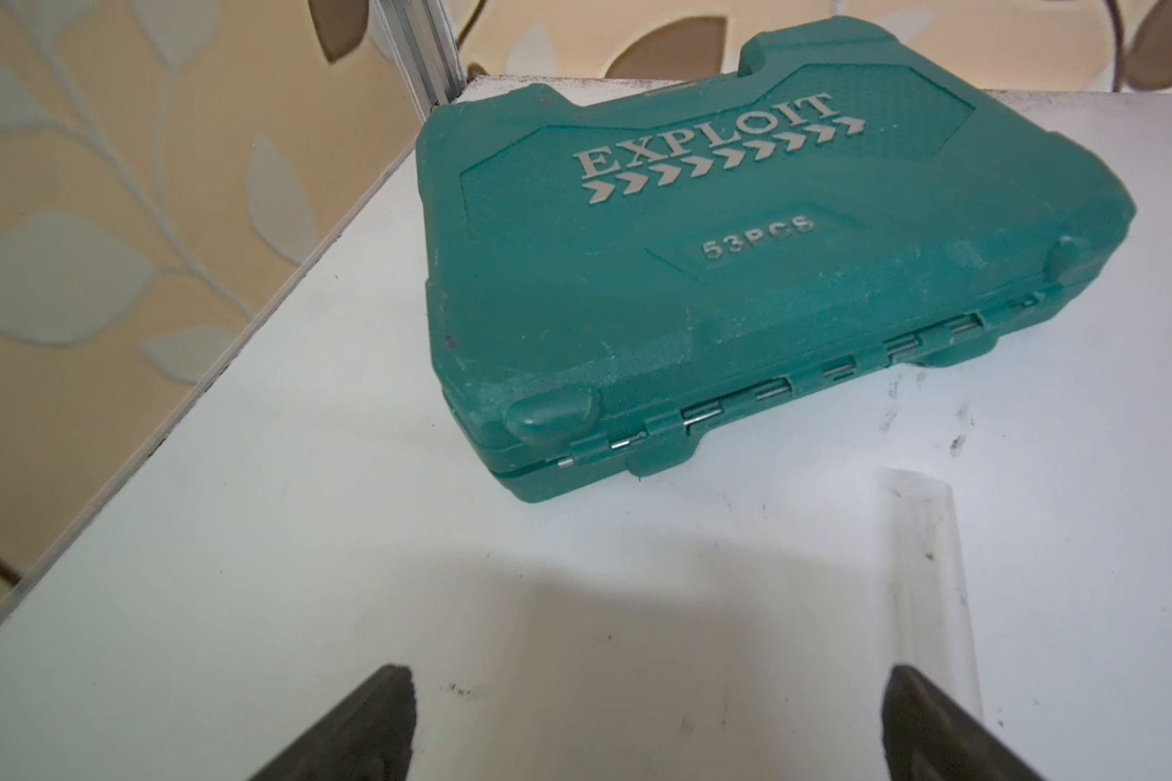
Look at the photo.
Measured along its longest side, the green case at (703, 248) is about 233 mm.
